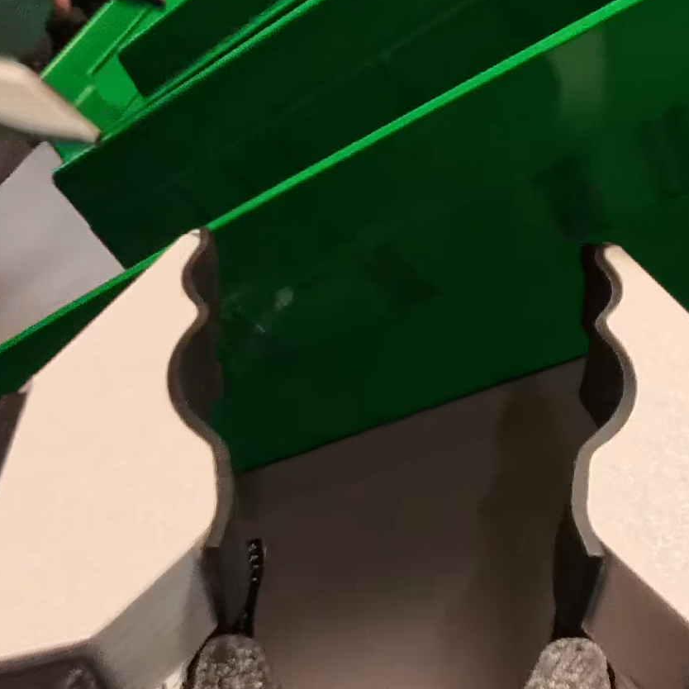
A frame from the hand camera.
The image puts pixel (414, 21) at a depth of 208 mm.
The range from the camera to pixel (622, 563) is 68 mm.
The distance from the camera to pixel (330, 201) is 151 mm.
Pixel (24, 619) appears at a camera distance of 68 mm.
